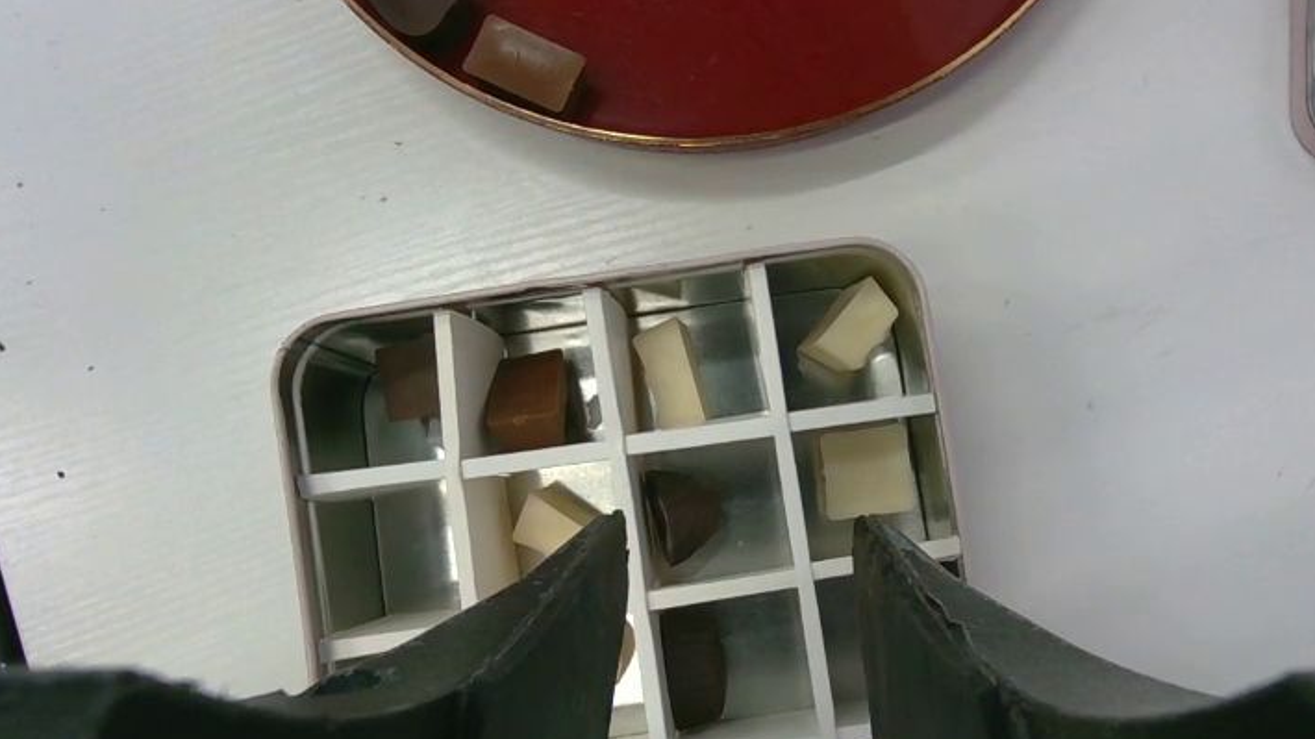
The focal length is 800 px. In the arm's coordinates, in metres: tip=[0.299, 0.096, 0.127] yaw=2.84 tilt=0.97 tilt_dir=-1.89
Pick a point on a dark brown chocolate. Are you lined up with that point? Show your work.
Dark brown chocolate: pixel (682, 501)
Spot straight below the gripper: (733, 519)
Offset right in the picture ≈ -0.016 m
Offset up in the picture ≈ 0.005 m
Picture right, in the arm's axes = (cos(yaw), sin(yaw)) = (cos(2.84), sin(2.84)) = (-0.955, 0.297)
Picture up, in the arm's axes = (-sin(yaw), cos(yaw)) = (-0.297, -0.955)
Move = offset right · picture right + offset up · picture up = -0.016 · (-0.955, 0.297) + 0.005 · (-0.297, -0.955) = (0.014, -0.010) m
Target = tip + move = (0.299, 0.096) + (0.014, -0.010) = (0.313, 0.086) m
Length of the move = √(0.014² + (-0.010)²) = 0.017 m
Lined up (within 0.02 m)? 0.017 < 0.02, so yes
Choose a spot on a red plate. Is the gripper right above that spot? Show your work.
Red plate: pixel (719, 67)
Spot straight below the gripper: (733, 519)
Offset right in the picture ≈ -0.005 m
Offset up in the picture ≈ 0.155 m
Picture right, in the arm's axes = (cos(yaw), sin(yaw)) = (cos(2.84), sin(2.84)) = (-0.955, 0.297)
Picture up, in the arm's axes = (-sin(yaw), cos(yaw)) = (-0.297, -0.955)
Move = offset right · picture right + offset up · picture up = -0.005 · (-0.955, 0.297) + 0.155 · (-0.297, -0.955) = (-0.041, -0.150) m
Target = tip + move = (0.299, 0.096) + (-0.041, -0.150) = (0.258, -0.054) m
Length of the move = √((-0.041)² + (-0.150)²) = 0.156 m
Lined up (within 0.02 m)? 0.156 ≥ 0.02, so no
